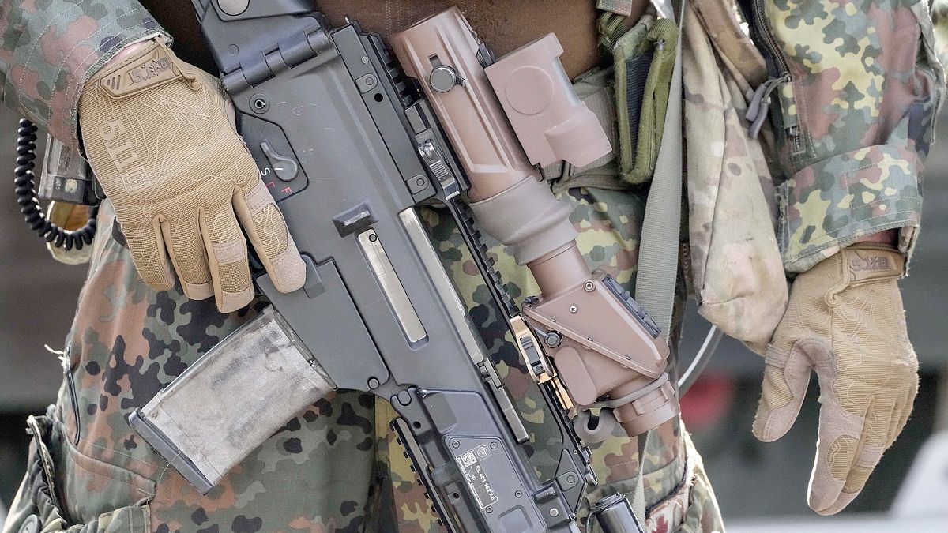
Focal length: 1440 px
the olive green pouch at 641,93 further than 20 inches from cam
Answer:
yep
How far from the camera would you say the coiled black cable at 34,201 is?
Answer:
40 inches
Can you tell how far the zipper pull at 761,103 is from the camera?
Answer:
39 inches
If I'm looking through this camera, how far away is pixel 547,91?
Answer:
35 inches
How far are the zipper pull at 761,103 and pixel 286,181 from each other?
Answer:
13 inches
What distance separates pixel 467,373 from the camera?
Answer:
35 inches
